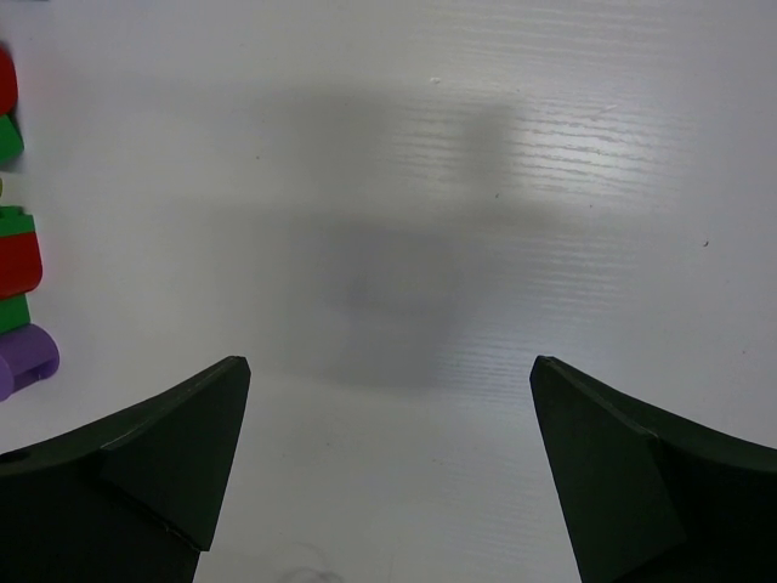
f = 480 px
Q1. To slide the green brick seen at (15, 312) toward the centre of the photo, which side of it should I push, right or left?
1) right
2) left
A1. 2

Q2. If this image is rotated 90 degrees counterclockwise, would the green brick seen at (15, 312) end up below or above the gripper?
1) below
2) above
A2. 1

